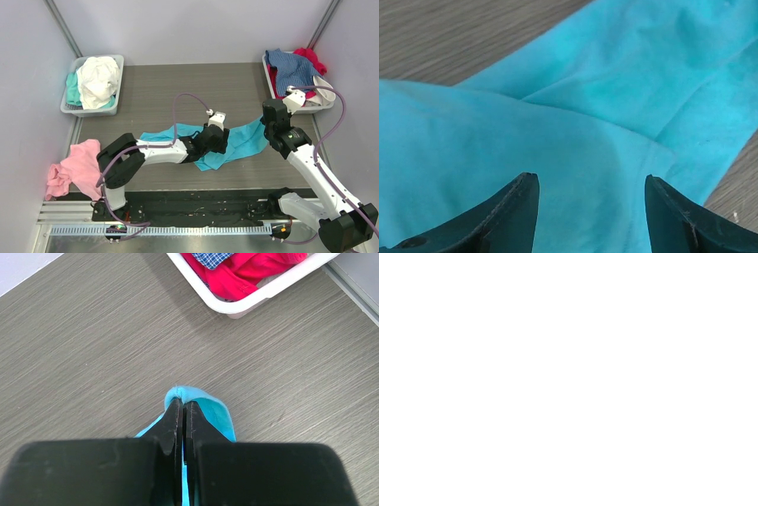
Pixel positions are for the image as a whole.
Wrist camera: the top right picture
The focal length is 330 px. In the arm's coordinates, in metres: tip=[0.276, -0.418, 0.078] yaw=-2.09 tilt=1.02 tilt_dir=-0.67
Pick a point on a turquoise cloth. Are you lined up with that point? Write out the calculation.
Turquoise cloth: at (664, 67)
Going straight down, the gripper lands at: (573, 183)
Gap right in the image ≈ 0.052 m
Gap up in the image ≈ 0.070 m
Image right, in the arm's axes = (cos(yaw), sin(yaw)) = (cos(-2.09), sin(-2.09)) = (-0.496, -0.868)
Image up, in the arm's axes = (-sin(yaw), cos(yaw)) = (0.868, -0.496)
Move = gap right · image right + gap up · image up = 0.052 · (-0.496, -0.868) + 0.070 · (0.868, -0.496) = (0.035, -0.080) m
Target = tip + move = (0.276, -0.418) + (0.035, -0.080) = (0.311, -0.498) m
Length of the move = √(0.035² + (-0.080)²) = 0.087 m
Lined up (within 0.02 m)? 0.087 ≥ 0.02, so no
